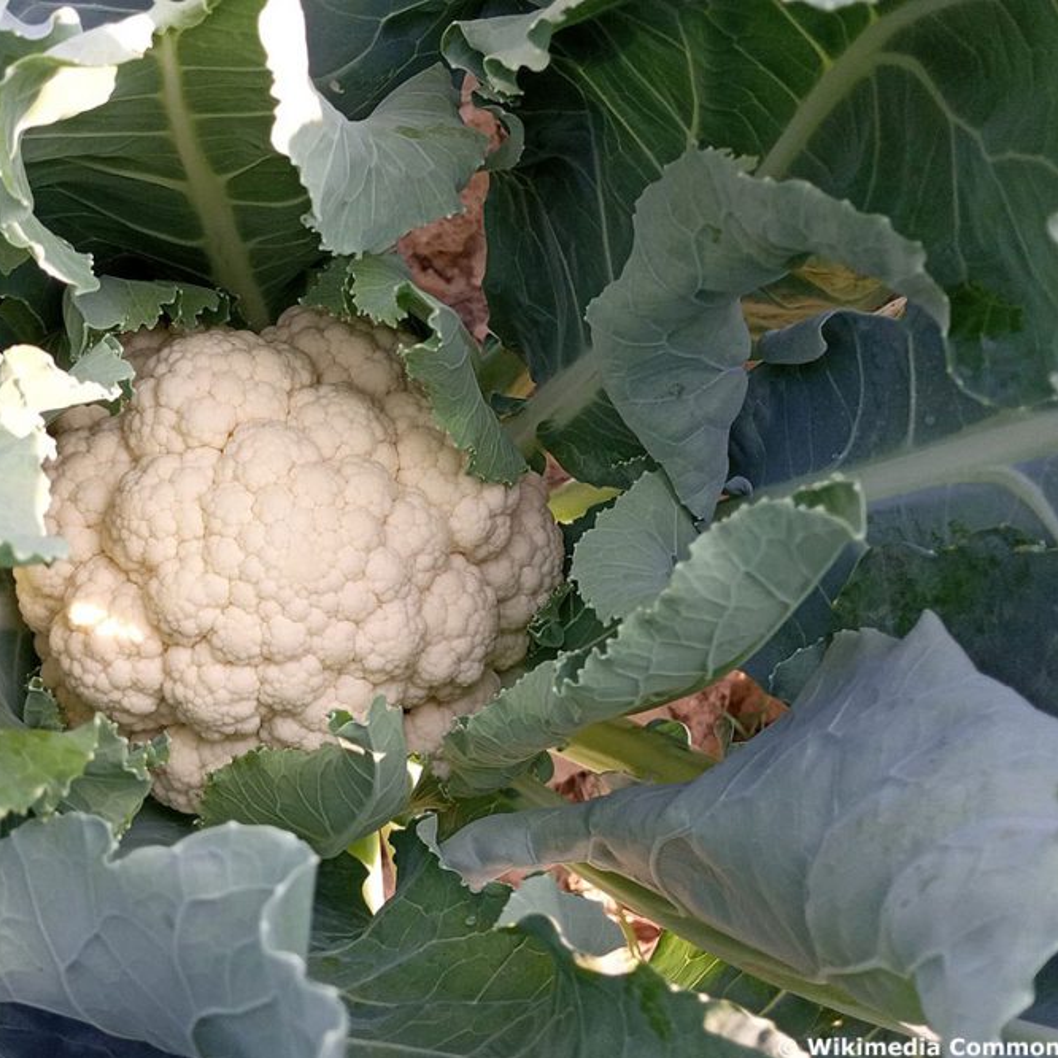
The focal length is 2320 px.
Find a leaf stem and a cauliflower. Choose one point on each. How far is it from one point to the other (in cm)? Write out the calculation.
Leaf stem: pixel (726, 947), depth ≈ 70.5 cm
Cauliflower: pixel (280, 548), depth ≈ 70.2 cm
Difference across the image ≈ 18.2 cm
Depth difference = 70.5 − 70.2 = 0.3 cm
Straight-line distance = √(difference across the image² + depth difference²) = √(18.2² + 0.3²) = 18.2 cm
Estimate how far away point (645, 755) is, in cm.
78.5
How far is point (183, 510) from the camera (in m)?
0.707
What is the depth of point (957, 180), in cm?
64.9
